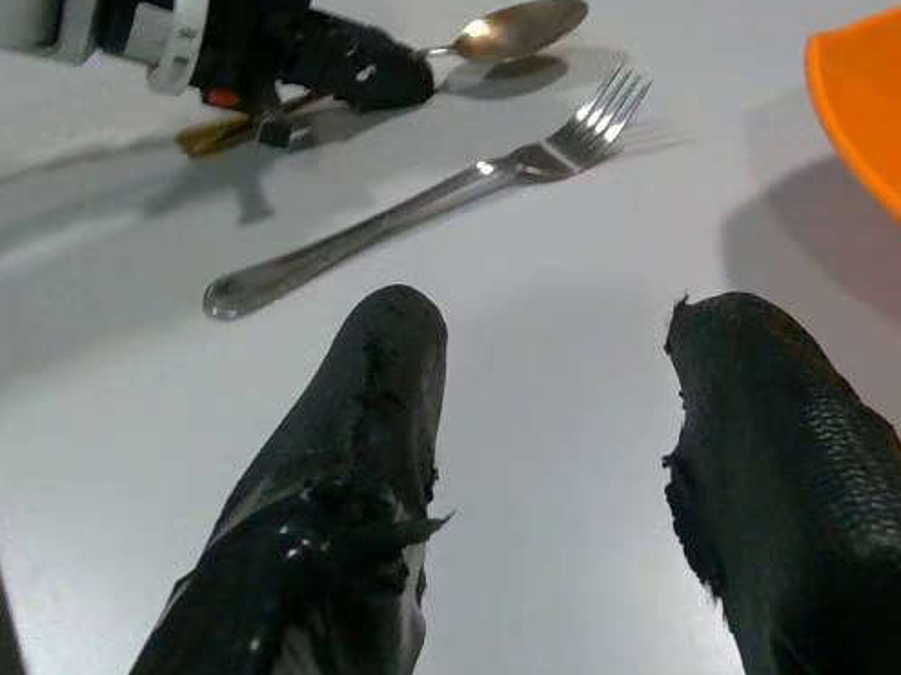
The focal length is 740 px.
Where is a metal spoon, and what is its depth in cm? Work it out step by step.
Position in the image: (514, 33)
Edge pixels: (498, 12), (513, 60)
Apparent span = sqrt((513 - 498)^2 + (60 - 12)^2) = 50 px
True span ≈ 2.3 cm
Distance from the camera = focal length * true span / apparent span = 740 * 2.3 / 50 = 34.0 cm
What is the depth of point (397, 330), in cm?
8.9
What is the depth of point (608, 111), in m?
0.309
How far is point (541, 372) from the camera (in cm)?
22.4
